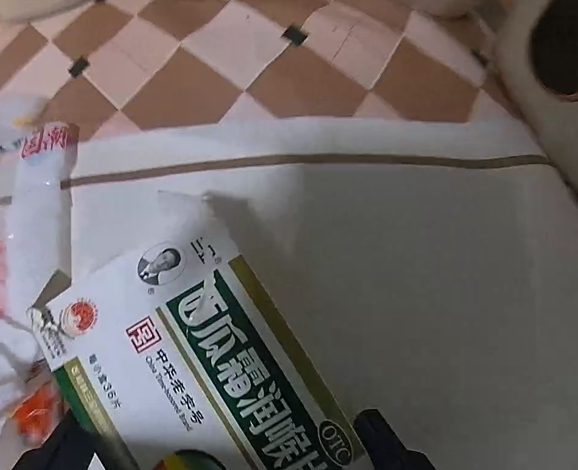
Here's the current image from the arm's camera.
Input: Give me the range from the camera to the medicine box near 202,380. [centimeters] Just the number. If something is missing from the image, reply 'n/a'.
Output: 8.4
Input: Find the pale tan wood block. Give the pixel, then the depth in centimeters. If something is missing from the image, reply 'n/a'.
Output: n/a
